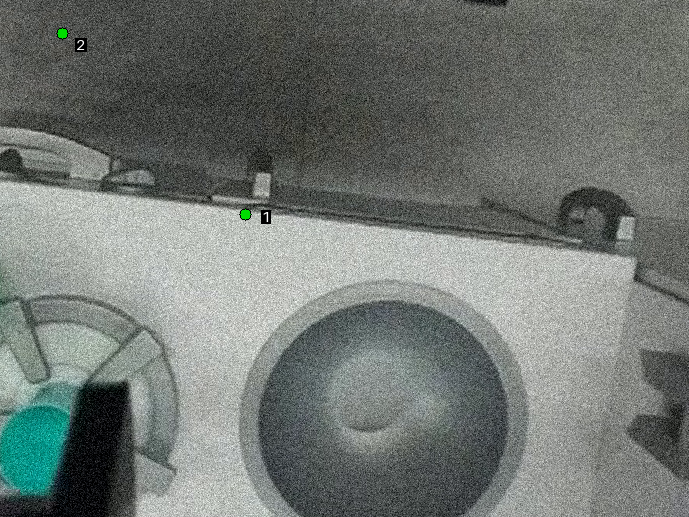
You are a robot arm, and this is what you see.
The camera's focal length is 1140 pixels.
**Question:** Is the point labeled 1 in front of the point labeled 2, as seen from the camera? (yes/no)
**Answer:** yes

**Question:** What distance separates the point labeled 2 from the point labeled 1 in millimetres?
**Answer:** 470mm

